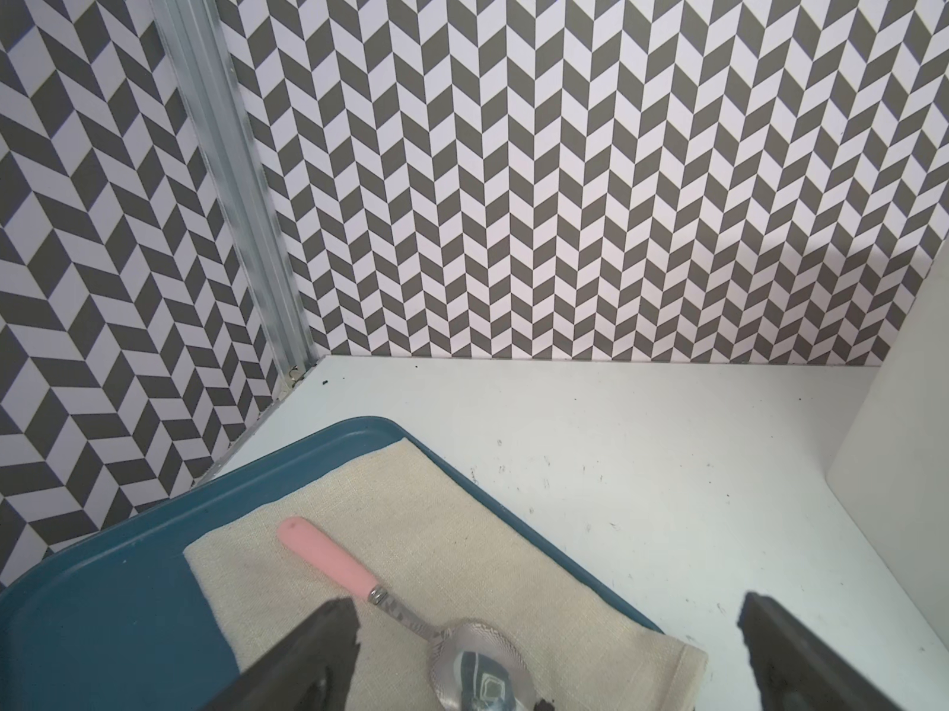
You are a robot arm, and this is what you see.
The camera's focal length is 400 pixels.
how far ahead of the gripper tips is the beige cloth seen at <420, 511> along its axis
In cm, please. 14.4 cm
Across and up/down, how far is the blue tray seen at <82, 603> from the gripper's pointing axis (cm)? Left by 25.5 cm, down by 11.6 cm
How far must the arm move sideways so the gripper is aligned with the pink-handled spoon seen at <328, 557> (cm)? Left by 12.2 cm
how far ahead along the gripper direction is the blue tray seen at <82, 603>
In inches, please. 3.4 in
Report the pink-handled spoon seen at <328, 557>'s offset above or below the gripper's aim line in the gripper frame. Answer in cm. Down by 10.7 cm
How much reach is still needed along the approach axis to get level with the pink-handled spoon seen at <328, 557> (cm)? 10.5 cm
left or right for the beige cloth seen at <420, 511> Left
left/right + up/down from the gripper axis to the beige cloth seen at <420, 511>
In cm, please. Left by 7.6 cm, down by 10.9 cm
